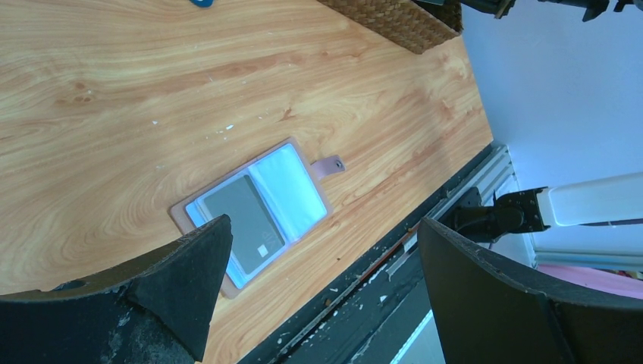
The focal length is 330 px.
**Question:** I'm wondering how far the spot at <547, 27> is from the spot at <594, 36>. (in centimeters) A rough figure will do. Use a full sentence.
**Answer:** A string stretched from the spot at <594, 36> to the spot at <547, 27> would measure 8 cm.

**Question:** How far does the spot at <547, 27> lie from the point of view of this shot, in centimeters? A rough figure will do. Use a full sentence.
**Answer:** The camera sees the spot at <547, 27> at a depth of 62 cm.

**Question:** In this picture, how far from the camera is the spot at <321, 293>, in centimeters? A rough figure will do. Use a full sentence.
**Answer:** The range from the camera to the spot at <321, 293> is 39 cm.

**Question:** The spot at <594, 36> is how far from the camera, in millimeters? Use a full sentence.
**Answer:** The spot at <594, 36> is at a depth of 585 mm.

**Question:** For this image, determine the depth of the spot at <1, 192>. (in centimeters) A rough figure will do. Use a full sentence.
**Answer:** The distance from the camera to the spot at <1, 192> is 22 cm.

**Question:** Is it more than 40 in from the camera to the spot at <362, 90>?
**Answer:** Nope

